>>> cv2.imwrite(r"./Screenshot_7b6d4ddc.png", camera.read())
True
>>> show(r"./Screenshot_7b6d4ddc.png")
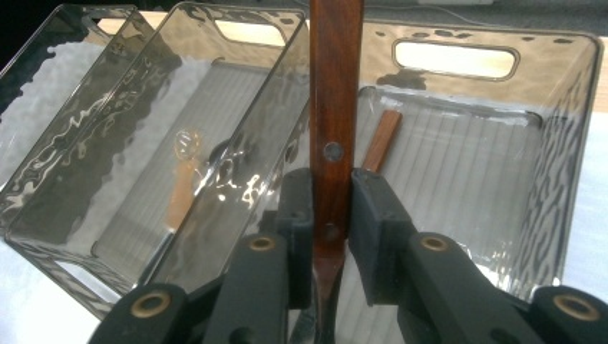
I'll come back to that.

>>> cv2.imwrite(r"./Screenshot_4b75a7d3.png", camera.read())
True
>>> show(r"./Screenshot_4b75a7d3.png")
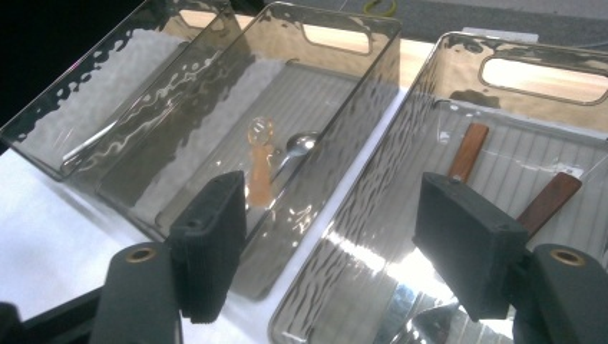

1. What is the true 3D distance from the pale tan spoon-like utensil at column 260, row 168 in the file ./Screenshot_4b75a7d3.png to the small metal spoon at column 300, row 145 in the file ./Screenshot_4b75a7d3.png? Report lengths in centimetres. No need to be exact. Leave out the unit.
5
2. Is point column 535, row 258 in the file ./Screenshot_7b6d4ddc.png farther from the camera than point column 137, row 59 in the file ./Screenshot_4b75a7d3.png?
no
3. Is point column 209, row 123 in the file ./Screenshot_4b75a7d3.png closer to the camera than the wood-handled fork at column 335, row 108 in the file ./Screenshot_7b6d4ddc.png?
no
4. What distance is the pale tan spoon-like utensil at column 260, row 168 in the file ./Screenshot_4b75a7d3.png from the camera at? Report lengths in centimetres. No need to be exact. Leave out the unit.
27
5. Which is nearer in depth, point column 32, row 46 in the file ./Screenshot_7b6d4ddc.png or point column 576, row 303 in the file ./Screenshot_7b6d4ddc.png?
point column 576, row 303 in the file ./Screenshot_7b6d4ddc.png
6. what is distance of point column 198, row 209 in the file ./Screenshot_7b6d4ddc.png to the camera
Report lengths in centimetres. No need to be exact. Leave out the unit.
20
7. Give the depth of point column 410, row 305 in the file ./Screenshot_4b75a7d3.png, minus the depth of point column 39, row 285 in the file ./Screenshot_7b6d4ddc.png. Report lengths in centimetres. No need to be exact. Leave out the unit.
-9
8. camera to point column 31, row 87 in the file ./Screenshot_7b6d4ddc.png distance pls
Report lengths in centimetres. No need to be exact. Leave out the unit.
38
